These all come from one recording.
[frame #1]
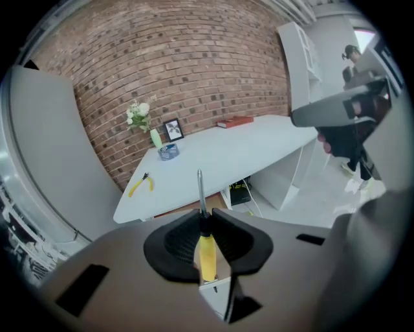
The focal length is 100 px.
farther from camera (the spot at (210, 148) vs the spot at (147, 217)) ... The spot at (210, 148).
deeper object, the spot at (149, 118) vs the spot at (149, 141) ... The spot at (149, 141).
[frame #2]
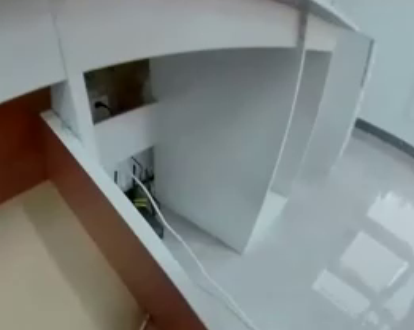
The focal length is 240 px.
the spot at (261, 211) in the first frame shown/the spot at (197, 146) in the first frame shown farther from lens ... The spot at (261, 211) in the first frame shown.
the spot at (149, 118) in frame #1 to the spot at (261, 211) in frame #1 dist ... 117 centimeters.
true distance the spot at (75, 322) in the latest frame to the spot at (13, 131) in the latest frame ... 18 centimeters.
